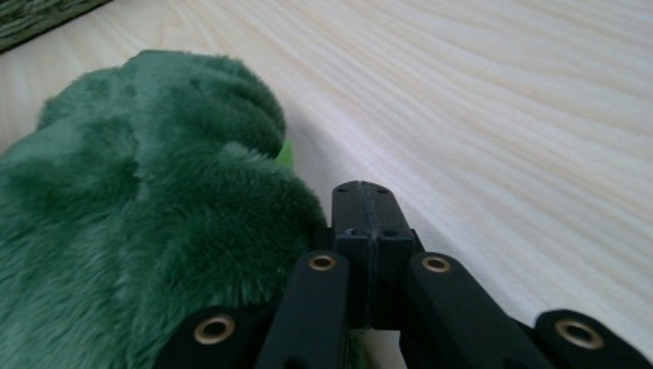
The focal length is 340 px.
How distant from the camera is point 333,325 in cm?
5.3

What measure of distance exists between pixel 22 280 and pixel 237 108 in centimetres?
7.1

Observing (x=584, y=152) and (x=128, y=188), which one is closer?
(x=128, y=188)

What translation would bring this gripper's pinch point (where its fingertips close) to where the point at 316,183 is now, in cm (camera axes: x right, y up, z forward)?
(-1.3, 0.7, 3.5)

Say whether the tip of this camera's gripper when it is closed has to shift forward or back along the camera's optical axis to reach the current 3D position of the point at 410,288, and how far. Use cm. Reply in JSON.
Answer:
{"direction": "back", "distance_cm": 4.5}

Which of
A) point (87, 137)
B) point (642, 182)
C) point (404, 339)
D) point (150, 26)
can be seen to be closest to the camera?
point (404, 339)

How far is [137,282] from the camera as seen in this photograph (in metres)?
0.08

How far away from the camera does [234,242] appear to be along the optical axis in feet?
0.24

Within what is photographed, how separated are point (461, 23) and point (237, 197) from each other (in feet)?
0.56

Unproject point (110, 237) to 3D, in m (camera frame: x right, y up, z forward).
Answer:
(-0.056, -0.014, 0.087)

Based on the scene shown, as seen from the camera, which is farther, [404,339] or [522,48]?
[522,48]

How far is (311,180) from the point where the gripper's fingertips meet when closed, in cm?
4.0

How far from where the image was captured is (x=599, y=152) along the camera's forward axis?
0.13 m

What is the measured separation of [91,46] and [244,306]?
26.0cm

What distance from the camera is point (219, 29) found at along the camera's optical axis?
0.725ft

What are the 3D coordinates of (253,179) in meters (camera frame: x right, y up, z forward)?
(-0.017, 0.001, 0.080)

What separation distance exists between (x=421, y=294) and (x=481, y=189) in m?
0.09

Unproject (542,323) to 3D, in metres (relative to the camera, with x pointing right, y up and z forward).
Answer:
(0.036, -0.023, 0.055)

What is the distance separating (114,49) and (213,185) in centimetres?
21.4

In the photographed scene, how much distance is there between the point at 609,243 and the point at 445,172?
6.0 cm

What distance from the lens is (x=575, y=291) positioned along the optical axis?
0.11 meters

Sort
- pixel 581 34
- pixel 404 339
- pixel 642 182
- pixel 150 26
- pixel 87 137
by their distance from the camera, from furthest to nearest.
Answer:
1. pixel 150 26
2. pixel 581 34
3. pixel 642 182
4. pixel 87 137
5. pixel 404 339

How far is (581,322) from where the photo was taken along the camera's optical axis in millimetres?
56

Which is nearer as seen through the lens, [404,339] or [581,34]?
[404,339]

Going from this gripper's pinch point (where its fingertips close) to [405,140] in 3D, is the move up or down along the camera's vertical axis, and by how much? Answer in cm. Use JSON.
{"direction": "up", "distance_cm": 2.6}

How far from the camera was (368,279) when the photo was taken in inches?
3.03

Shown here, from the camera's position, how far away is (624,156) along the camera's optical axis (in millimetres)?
130
